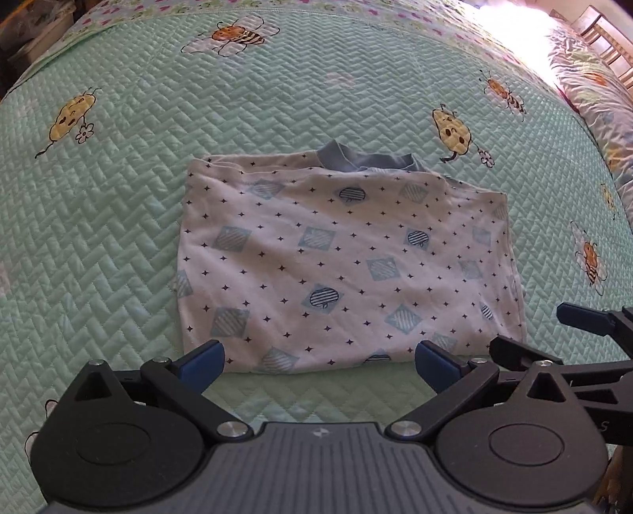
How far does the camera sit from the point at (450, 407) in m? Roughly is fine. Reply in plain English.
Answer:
The estimated depth of the point at (450, 407) from the camera is 0.07m.
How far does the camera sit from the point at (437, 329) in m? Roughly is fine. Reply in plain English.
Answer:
The estimated depth of the point at (437, 329) from the camera is 0.26m.
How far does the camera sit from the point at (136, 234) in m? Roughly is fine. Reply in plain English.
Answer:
The estimated depth of the point at (136, 234) from the camera is 0.25m.
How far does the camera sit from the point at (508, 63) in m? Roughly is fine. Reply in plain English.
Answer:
The estimated depth of the point at (508, 63) from the camera is 0.60m.
